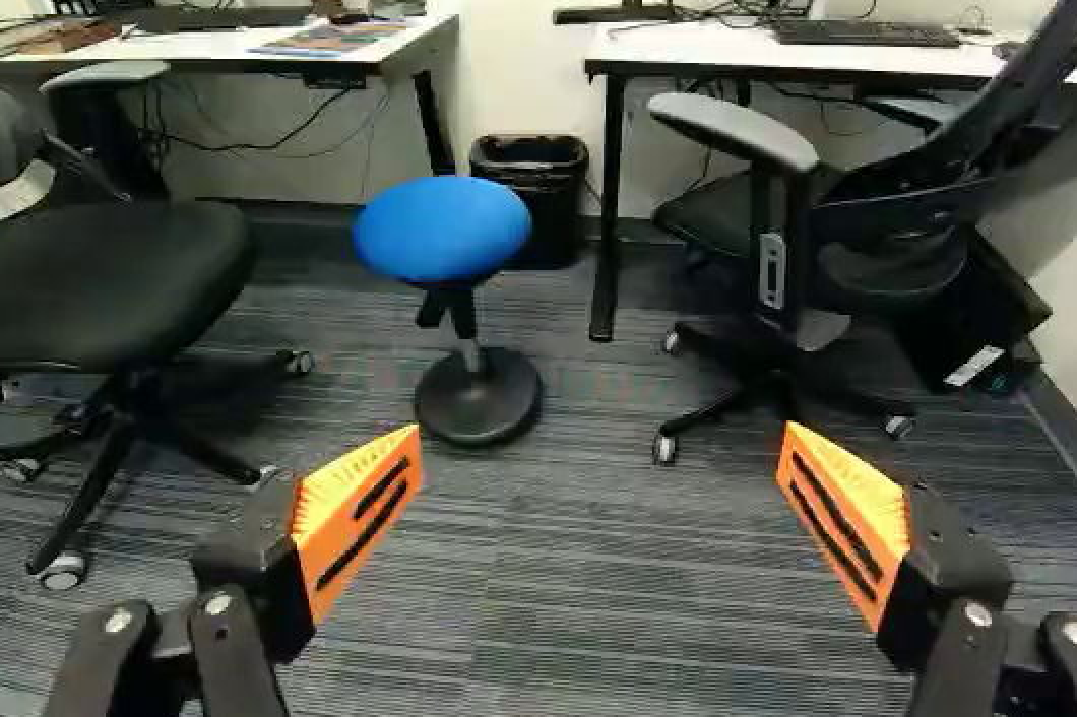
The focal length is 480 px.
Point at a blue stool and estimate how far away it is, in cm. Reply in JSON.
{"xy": [439, 234], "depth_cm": 82.4}
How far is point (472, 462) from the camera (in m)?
1.151
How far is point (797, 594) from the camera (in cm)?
93.2
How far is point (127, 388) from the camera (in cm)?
104.8
